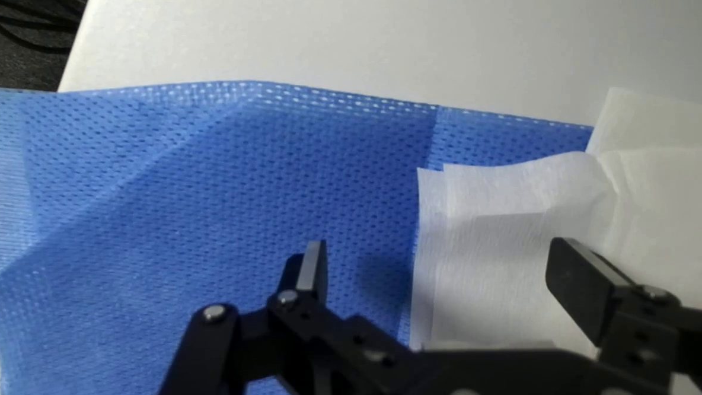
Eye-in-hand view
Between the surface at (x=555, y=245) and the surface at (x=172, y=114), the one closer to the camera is the surface at (x=555, y=245).
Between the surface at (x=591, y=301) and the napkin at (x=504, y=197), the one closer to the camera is the surface at (x=591, y=301).
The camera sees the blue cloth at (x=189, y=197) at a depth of 185 mm.
